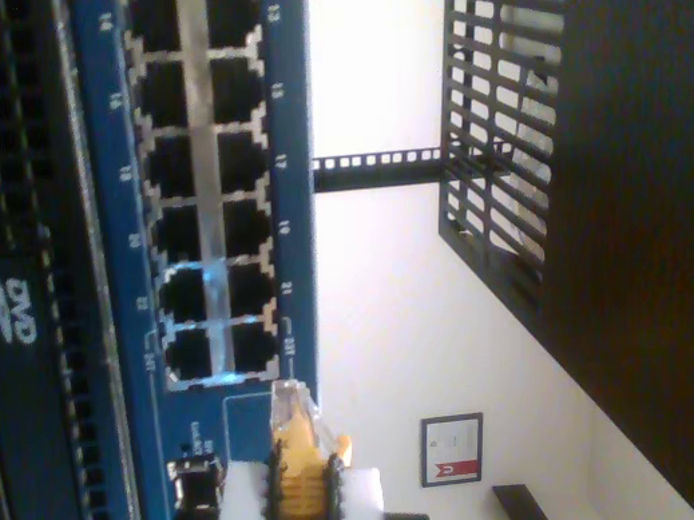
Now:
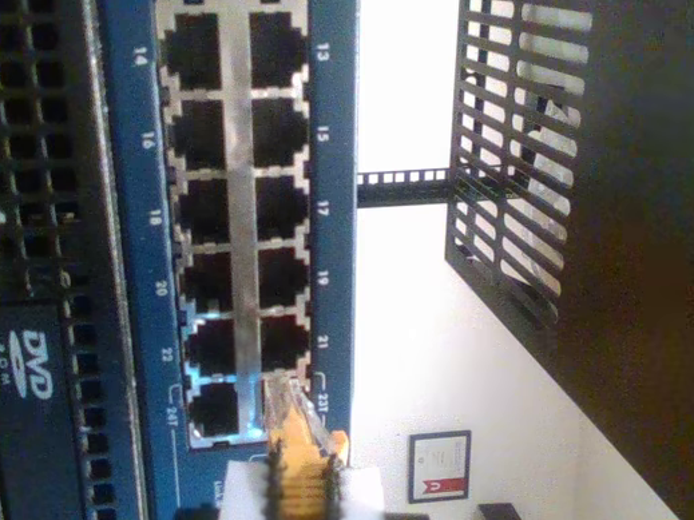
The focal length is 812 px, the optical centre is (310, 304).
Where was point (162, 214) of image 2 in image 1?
[131, 170]
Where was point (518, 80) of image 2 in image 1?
[501, 53]
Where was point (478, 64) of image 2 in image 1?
[465, 40]
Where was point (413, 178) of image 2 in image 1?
[411, 158]
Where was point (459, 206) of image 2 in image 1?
[451, 182]
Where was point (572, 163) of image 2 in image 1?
[551, 130]
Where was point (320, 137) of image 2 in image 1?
[275, 94]
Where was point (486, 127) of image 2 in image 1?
[474, 102]
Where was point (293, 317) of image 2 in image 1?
[258, 265]
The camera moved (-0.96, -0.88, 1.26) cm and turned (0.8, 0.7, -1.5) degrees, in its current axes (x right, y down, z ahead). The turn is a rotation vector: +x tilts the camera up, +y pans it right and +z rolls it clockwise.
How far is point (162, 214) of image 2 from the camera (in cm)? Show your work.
Same point in image 1: (131, 170)
Lens distortion: small
Corrected for the turn = (131, 170) rotated by (-0.8, -0.7, 1.5) degrees = (124, 177)
Parallax in x = 124 - 162 = -38 px
Pixels from centre = 124 - 310 = -186 px
Depth = (focal length * move right - pixels from centre * move ahead) / parallax = (812 * (-0.96) - (-186) * 1.26) / (-38) = (-779.52 - (-234.36)) / (-38) = -545.16 / (-38) = 14.3 cm
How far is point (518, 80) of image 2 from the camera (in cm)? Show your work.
Same point in image 1: (501, 53)
Lens distortion: small
Corrected for the turn = (501, 53) rotated by (-0.8, -0.7, 1.5) degrees = (496, 71)
Parallax in x = 496 - 518 = -22 px
Pixels from centre = 496 - 310 = 186 px
Depth = (focal length * move right - pixels from centre * move ahead) / parallax = (812 * (-0.96) - 186 * 1.26) / (-22) = (-779.52 - 234.36) / (-22) = -1013.88 / (-22) = 46.1 cm
